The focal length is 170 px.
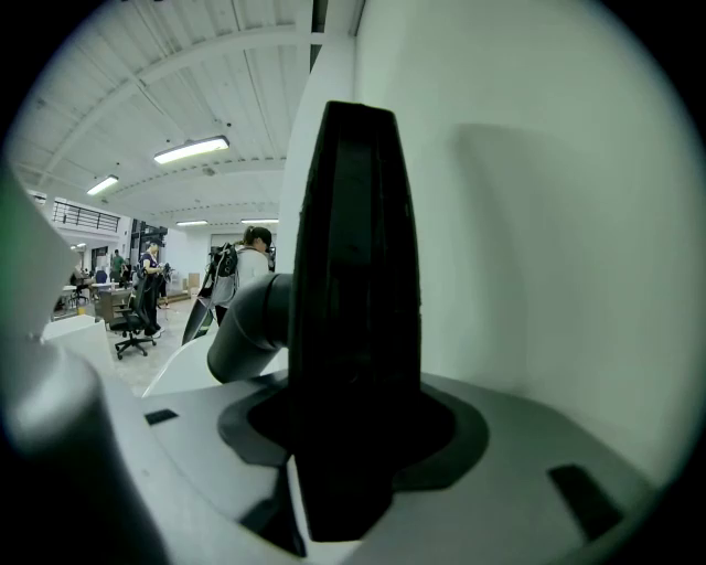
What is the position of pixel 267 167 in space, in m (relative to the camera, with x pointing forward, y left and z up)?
(2.122, 1.350, 1.811)

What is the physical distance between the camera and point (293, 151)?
41.6cm

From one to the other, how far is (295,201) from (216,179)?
3.587 m

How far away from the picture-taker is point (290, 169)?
419 millimetres

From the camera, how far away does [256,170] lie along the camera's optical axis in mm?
2099

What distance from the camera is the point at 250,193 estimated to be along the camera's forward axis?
313.8 centimetres

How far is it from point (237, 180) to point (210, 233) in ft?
13.227

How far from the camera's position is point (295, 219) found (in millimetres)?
428

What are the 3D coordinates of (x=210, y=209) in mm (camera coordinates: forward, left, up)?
(3552, 4002, 2058)

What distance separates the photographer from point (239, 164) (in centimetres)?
202.1

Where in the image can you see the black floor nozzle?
(354,309)

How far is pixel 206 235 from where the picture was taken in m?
4.969

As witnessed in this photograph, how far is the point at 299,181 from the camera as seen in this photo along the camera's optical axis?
423 millimetres

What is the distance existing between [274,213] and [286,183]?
4.428m

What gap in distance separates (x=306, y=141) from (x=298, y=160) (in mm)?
77
